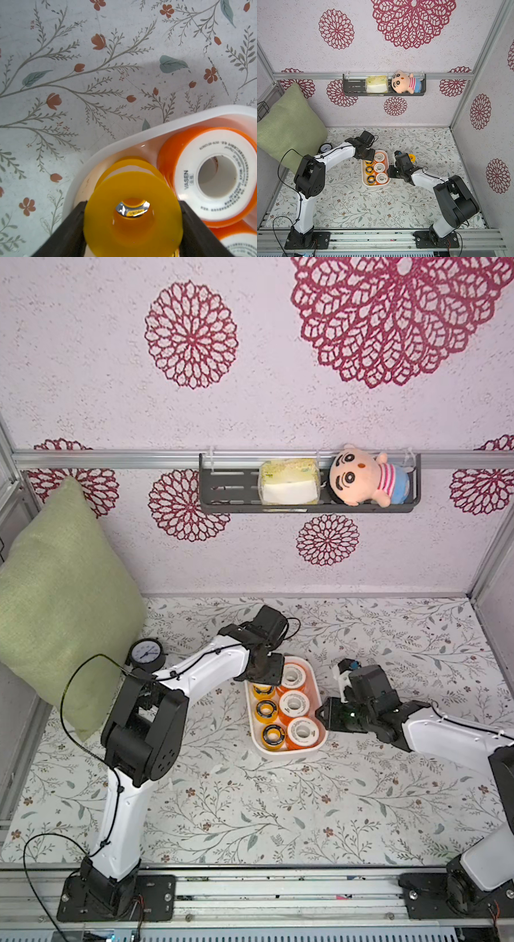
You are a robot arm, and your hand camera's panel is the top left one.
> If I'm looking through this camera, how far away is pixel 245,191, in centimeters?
around 10.4 centimeters
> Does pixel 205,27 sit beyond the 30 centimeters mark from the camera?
no
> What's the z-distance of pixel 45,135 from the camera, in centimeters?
around 15.3 centimeters
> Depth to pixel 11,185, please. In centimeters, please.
around 15.4 centimeters
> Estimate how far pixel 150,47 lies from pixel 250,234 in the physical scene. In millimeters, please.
around 177 millimeters
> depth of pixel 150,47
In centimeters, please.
around 15.2 centimeters
